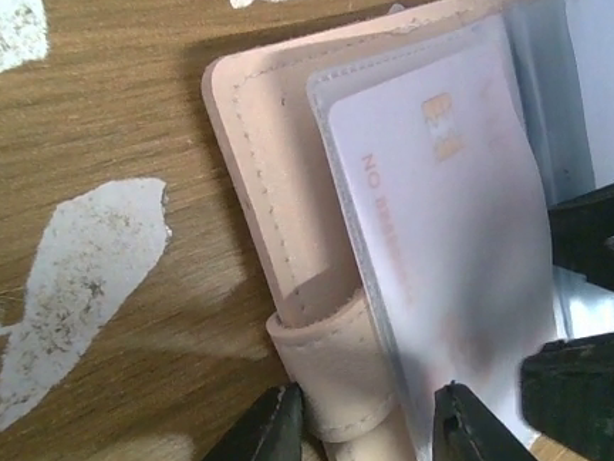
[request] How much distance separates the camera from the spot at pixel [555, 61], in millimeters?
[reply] 121 mm
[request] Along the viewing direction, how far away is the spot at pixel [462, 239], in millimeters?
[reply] 103 mm
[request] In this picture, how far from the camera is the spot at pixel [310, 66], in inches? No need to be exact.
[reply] 4 in
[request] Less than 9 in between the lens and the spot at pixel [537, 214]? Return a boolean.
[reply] true
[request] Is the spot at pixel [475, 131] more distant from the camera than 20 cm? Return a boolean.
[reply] false
